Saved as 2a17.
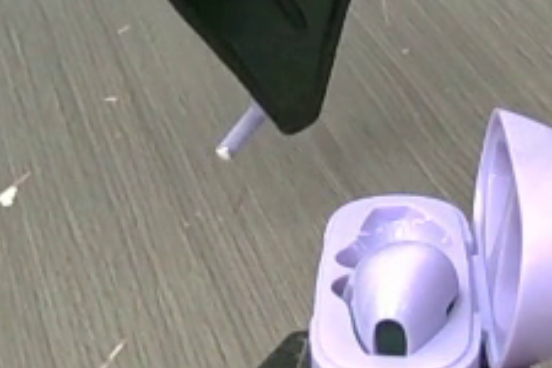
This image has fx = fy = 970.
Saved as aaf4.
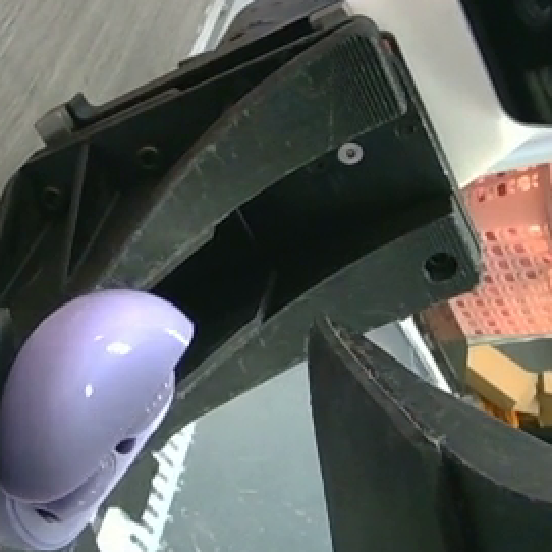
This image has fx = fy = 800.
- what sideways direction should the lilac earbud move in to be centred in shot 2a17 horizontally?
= left
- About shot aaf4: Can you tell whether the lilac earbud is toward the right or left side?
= left
